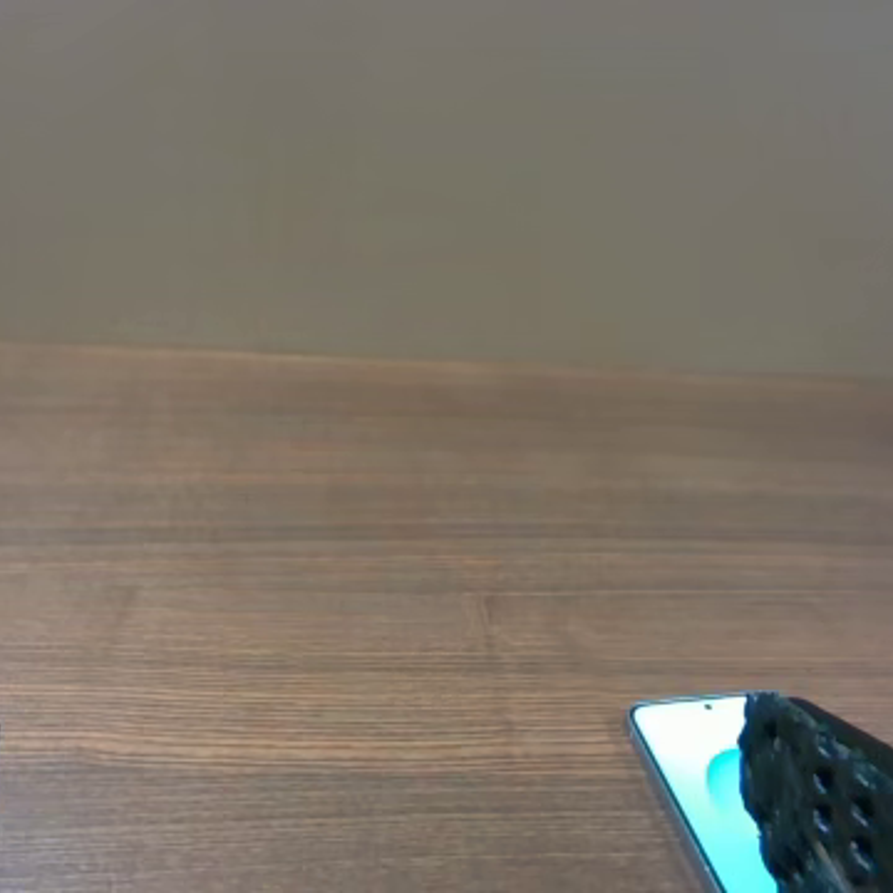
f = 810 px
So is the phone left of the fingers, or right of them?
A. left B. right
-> B
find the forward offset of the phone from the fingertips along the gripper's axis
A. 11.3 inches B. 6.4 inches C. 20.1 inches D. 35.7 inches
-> B
